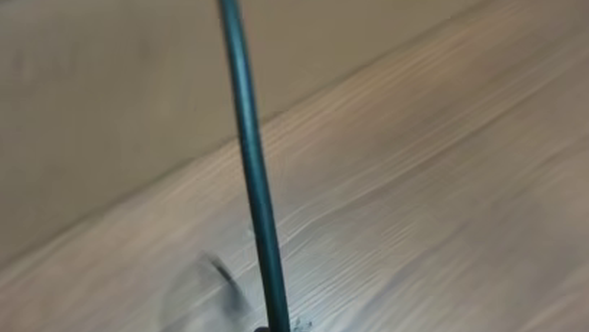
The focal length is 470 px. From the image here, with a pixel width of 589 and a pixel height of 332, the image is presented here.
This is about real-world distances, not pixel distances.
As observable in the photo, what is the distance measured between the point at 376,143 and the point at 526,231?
207 mm

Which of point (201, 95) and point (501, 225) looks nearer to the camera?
point (201, 95)

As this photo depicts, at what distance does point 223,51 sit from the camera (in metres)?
0.491

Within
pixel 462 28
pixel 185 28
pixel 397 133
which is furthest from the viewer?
pixel 462 28

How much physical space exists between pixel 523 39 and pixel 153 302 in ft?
2.123

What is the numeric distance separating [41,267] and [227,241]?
20.5cm

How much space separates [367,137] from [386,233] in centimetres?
13.6

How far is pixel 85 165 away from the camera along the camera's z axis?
48.4 cm

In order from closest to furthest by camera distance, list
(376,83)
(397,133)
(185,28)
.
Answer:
(185,28) → (397,133) → (376,83)

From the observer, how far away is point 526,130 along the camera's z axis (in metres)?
0.631

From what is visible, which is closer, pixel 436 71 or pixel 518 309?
pixel 518 309

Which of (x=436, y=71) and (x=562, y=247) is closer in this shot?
(x=562, y=247)

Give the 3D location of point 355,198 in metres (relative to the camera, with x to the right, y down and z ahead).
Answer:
(0.074, 0.040, 0.567)

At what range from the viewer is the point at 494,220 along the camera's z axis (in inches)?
21.96

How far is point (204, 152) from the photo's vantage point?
1.950 feet

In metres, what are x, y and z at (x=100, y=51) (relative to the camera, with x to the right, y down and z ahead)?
(-0.166, -0.098, 0.402)

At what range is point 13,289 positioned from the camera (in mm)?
492

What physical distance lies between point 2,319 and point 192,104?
11.86 inches

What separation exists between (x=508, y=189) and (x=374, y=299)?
227 mm

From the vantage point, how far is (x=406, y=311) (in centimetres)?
49.5

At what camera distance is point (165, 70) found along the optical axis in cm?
46.0

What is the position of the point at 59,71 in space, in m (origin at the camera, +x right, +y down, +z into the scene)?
(-0.195, -0.079, 0.391)

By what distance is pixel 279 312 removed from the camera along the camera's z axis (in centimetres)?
9.4
